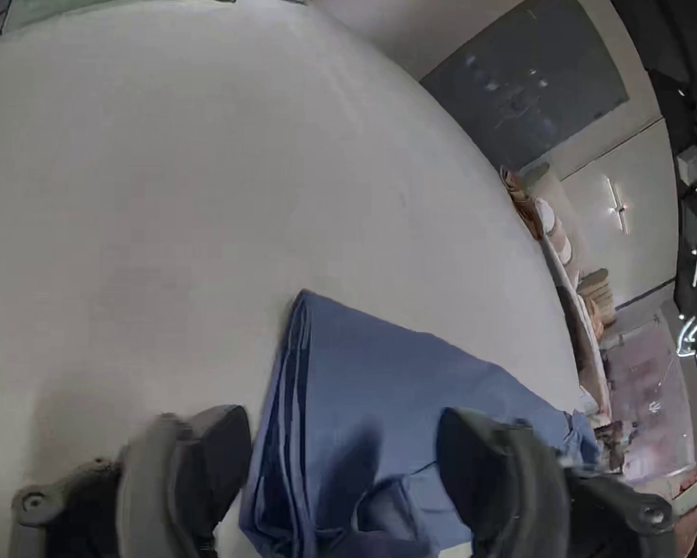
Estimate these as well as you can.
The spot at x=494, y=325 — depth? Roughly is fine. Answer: 0.30 m
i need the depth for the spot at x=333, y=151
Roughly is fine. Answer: 0.23 m
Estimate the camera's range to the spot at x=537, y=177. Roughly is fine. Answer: 2.41 m
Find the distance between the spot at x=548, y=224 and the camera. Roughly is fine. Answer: 2.35 m
